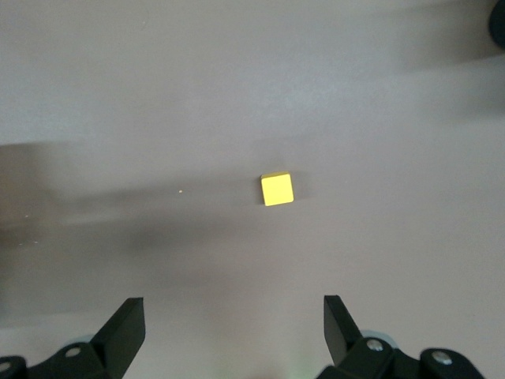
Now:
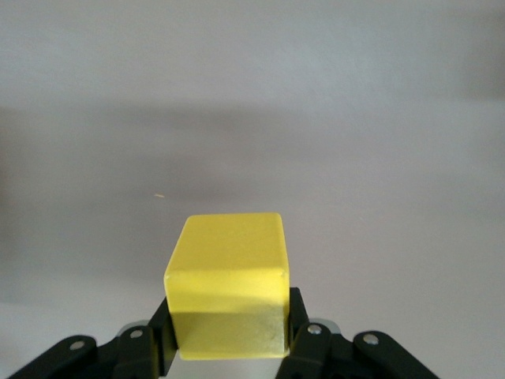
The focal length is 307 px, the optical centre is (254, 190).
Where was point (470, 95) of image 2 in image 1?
[407, 68]
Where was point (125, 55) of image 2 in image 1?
[141, 85]
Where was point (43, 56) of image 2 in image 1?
[79, 97]
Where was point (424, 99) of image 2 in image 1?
[373, 78]
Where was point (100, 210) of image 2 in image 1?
[133, 213]
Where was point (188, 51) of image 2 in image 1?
[188, 74]
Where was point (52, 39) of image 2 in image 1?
[85, 83]
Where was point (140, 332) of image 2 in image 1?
on the gripper
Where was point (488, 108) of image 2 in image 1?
[423, 76]
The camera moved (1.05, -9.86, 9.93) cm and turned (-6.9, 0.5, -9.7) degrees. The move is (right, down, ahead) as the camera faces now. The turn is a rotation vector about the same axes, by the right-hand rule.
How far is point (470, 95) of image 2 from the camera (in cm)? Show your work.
Same point in image 1: (407, 68)
Lens distortion: small
With the camera's turn undone = (407, 68) rotated by (6.9, -0.5, 9.7) degrees = (434, 53)
Parallax in y = 53 − 95 = -42 px
Pixels from centre = 53 − 190 = -137 px
Depth = (focal length × move down − pixels from centre × move ahead) / parallax = (307 × (-9.86) − (-137) × 9.93) / (-42) = (-3027.02 − (-1360.41)) / (-42) = -1666.61 / (-42) = 39.7 cm
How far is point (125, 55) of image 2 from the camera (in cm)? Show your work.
Same point in image 1: (141, 85)
Lens distortion: small
With the camera's turn undone = (141, 85) rotated by (6.9, -0.5, 9.7) degrees = (155, 22)
Parallax in y = 22 − 55 = -33 px
Pixels from centre = 22 − 190 = -168 px
Depth = (focal length × move down − pixels from centre × move ahead) / parallax = (307 × (-9.86) − (-168) × 9.93) / (-33) = (-3027.02 − (-1668.24)) / (-33) = -1358.78 / (-33) = 41.2 cm
